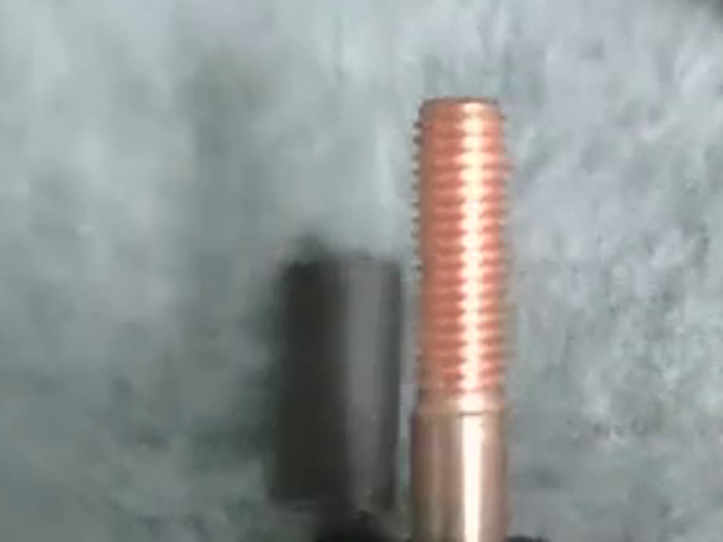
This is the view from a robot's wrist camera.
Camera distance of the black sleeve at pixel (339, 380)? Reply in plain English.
From where the picture was taken, the black sleeve at pixel (339, 380) is about 6.3 in away.
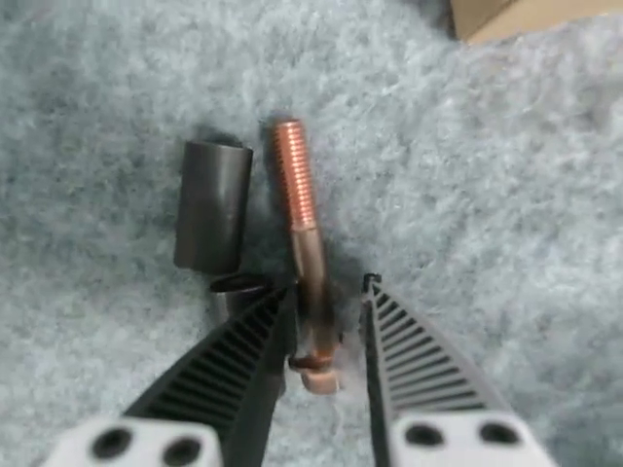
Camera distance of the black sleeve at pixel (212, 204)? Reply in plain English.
From where the picture was taken, the black sleeve at pixel (212, 204) is about 4.5 in away.
